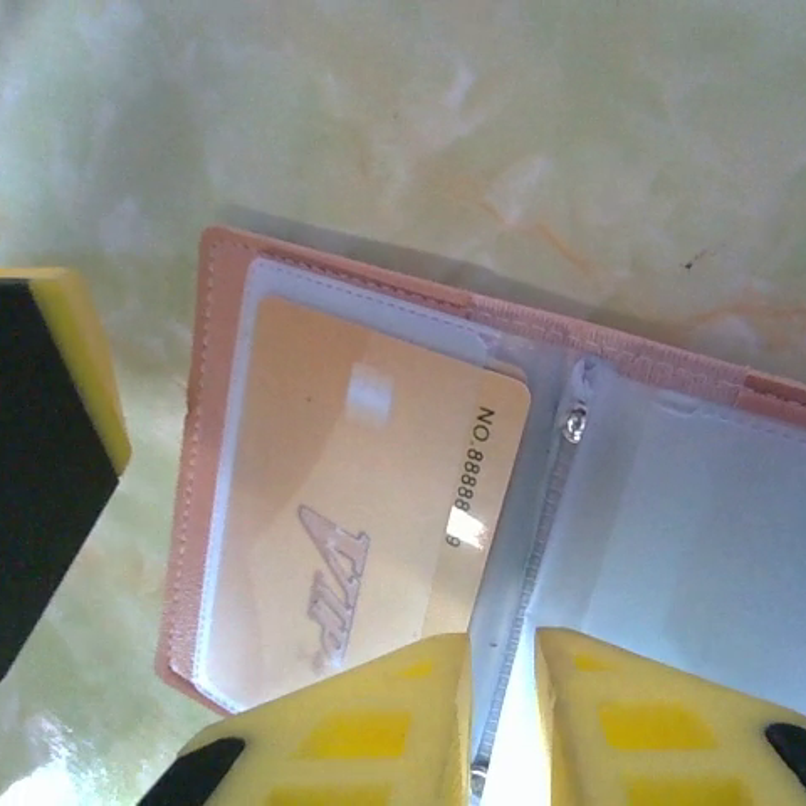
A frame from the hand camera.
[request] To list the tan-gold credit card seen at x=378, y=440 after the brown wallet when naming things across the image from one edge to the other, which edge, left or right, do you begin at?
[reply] right
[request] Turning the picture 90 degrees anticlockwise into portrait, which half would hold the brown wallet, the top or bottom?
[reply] top
